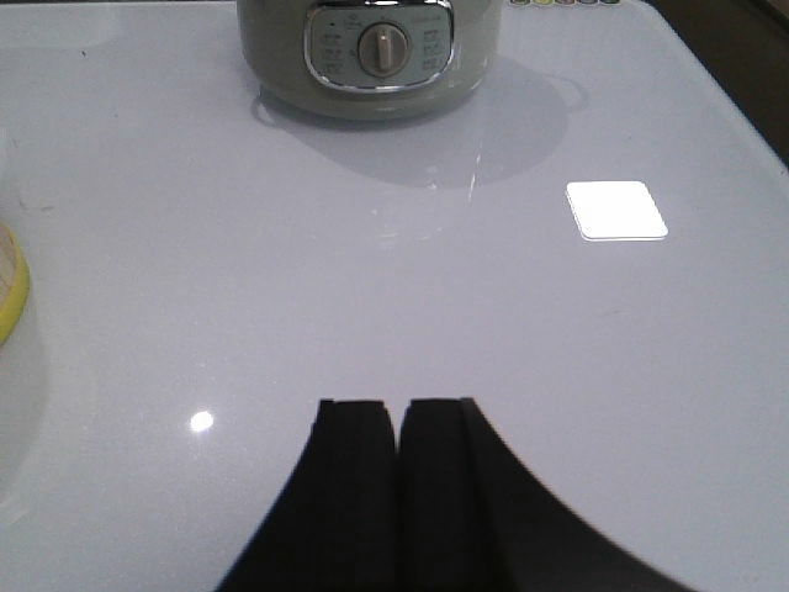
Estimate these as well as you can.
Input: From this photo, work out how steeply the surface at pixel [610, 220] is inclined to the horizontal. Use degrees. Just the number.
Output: 0
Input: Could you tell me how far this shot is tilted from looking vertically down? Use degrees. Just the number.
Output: 42
